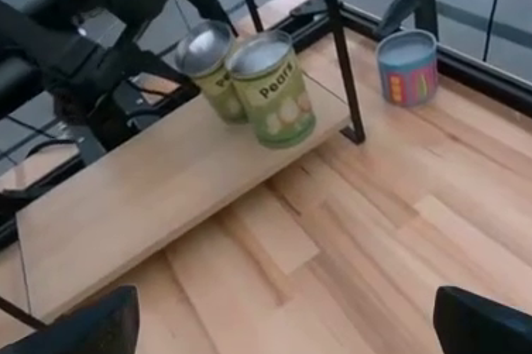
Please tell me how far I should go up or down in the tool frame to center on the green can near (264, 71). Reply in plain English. For the arm to point straight at the green can near (264, 71), its up/down shift in the tool frame is 4.0cm up.
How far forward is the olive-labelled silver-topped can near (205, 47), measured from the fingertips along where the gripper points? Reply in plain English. Moving straight along its axis, the tool tip reaches the level of the olive-labelled silver-topped can near (205, 47) after 41.3cm.
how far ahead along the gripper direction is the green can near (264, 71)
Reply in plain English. To be level with the green can near (264, 71), the gripper must still advance 34.7cm.
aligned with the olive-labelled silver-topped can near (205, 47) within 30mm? No
